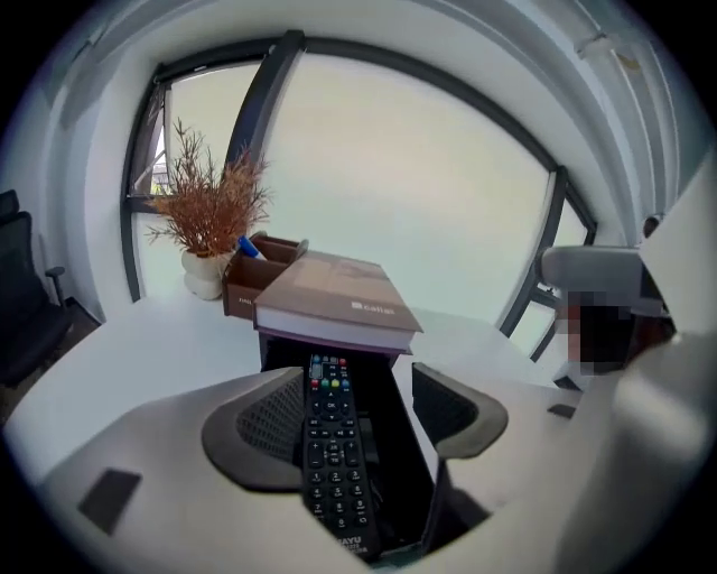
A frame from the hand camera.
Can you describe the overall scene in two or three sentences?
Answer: A gripper is reaching over a white table by large windows, with a black remote control between its jaws above an open black container. A thick brown book-like object, a brown desk organizer and a white vase of dried reddish-brown stems are further back. A black office chair stands off to the left.
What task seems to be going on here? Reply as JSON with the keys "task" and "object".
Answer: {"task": "putting an object into or taking it out of an open black container", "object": "black remote control"}
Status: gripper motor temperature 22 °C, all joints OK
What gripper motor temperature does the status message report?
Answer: 22 °C
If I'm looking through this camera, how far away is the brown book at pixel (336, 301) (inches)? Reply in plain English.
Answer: Close to 7.5 inches.
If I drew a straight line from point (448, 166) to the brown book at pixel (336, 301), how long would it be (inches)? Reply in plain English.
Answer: approx 32.9 inches
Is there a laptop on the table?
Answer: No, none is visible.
